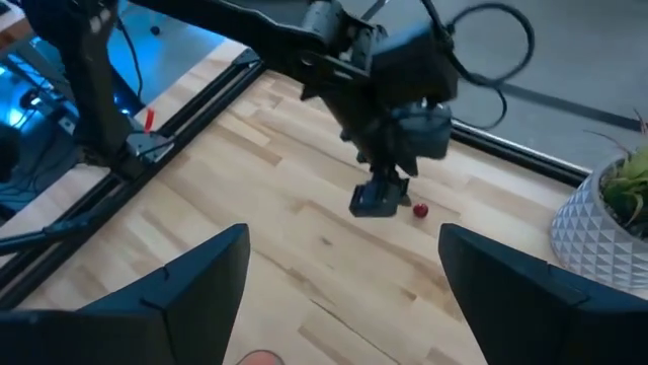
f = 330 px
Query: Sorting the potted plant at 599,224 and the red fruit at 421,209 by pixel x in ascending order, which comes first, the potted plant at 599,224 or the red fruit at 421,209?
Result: the red fruit
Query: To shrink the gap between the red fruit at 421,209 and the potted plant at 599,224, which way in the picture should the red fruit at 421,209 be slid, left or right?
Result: right
